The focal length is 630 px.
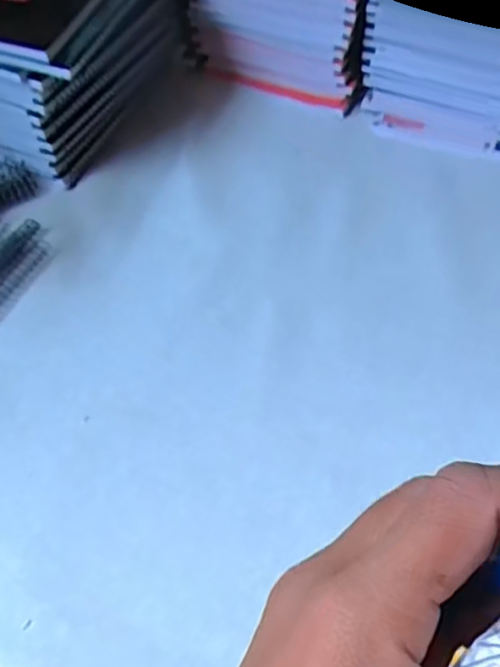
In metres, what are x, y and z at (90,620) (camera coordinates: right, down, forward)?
(-0.088, 0.159, 0.337)

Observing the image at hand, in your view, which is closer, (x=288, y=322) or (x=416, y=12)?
(x=288, y=322)

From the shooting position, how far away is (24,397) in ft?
1.387

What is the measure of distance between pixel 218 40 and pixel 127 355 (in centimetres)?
35.5

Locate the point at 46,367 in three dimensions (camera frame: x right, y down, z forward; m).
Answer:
(-0.142, 0.024, 0.440)

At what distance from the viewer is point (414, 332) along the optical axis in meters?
0.461

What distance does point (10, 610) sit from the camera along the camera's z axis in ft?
1.105

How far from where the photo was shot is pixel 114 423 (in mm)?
414

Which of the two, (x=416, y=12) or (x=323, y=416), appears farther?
(x=416, y=12)

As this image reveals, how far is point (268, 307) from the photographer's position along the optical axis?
18.82 inches

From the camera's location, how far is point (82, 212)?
0.537 meters

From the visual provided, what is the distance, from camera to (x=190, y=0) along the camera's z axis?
2.016ft

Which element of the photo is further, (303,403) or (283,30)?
(283,30)

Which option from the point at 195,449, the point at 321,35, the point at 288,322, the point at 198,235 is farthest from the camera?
the point at 321,35

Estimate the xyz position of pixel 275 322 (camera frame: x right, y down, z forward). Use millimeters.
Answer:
(19, -8, 468)

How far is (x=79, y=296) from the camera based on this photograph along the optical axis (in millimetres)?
479

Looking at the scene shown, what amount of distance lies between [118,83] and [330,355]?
31.9 centimetres

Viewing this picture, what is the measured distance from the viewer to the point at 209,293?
0.489 metres

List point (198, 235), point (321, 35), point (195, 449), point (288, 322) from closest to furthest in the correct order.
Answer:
1. point (195, 449)
2. point (288, 322)
3. point (198, 235)
4. point (321, 35)

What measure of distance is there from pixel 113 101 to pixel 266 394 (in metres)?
0.318

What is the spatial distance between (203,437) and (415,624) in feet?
0.944

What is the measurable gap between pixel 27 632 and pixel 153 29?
1.676 feet

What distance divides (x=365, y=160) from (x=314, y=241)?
0.369 feet
